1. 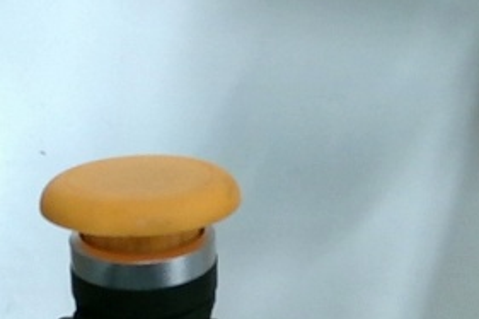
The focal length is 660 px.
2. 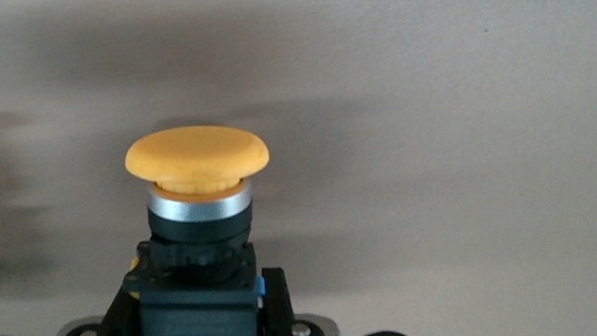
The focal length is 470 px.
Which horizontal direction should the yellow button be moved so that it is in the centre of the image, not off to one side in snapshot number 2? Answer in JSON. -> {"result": "right"}
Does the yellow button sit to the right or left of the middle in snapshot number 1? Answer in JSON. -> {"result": "left"}
